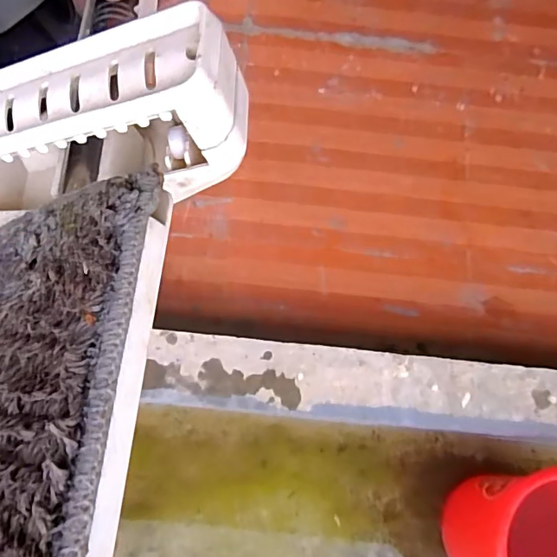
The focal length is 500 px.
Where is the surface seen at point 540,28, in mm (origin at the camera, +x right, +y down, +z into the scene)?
(677, -664, 1560)

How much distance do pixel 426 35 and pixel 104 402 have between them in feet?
5.409

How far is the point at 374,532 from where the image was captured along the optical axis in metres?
1.112

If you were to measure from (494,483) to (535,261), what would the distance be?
0.559 meters

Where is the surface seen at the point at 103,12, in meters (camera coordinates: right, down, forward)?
(-0.087, -0.129, 0.240)

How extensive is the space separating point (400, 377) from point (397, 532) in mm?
381

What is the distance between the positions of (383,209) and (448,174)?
19.4cm

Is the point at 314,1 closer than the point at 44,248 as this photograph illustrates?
No

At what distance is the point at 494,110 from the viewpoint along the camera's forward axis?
1456 millimetres

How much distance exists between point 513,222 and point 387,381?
0.601 m

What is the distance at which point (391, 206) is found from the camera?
1.363 meters

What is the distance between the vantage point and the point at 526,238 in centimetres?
136.7

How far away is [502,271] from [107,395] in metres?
1.350

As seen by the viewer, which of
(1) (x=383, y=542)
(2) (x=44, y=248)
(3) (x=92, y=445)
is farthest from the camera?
(1) (x=383, y=542)

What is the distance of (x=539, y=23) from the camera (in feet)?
5.175

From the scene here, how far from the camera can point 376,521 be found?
1117 mm

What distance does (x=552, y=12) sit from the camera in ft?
5.238

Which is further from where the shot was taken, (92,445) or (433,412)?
(433,412)

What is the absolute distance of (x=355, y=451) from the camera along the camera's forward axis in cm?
117.5

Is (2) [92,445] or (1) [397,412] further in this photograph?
(1) [397,412]

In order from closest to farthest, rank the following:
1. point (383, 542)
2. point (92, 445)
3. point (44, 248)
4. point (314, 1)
point (92, 445), point (44, 248), point (383, 542), point (314, 1)

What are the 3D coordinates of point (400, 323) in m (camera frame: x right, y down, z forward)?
(0.272, 0.115, 1.252)

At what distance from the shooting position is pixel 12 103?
0.576 feet
